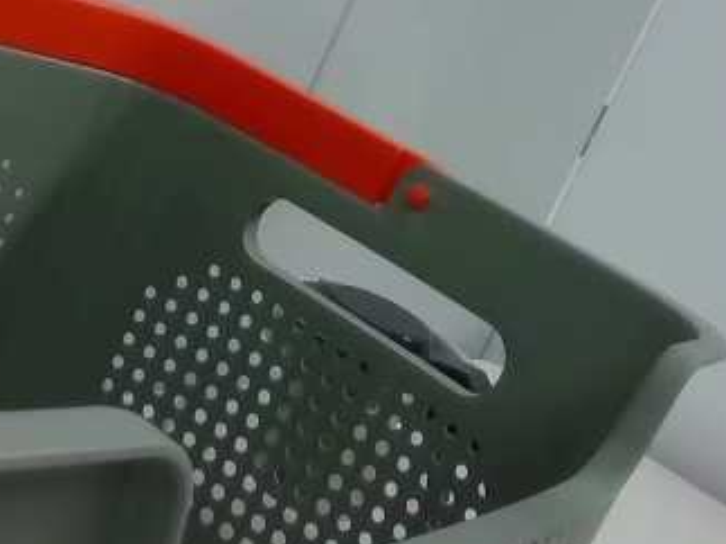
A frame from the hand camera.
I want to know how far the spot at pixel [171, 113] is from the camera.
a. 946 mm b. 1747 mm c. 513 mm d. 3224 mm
c
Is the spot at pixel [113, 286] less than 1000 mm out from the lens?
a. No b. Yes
b
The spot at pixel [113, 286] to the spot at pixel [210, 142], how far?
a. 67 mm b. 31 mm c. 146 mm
a
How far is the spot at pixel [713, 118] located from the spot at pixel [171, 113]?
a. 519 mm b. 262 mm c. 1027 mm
a
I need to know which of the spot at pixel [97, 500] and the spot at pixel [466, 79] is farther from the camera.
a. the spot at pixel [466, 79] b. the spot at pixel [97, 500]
a
